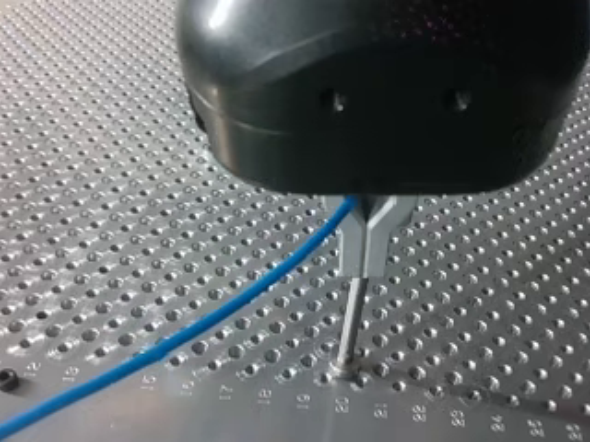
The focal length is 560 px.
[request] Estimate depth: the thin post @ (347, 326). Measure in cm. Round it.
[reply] 28
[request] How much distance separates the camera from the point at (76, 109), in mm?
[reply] 495
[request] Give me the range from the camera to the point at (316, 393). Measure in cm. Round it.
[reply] 29
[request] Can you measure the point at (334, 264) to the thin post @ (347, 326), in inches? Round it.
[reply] 3
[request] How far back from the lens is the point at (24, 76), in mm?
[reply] 536
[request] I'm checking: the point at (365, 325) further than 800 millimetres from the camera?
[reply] No.
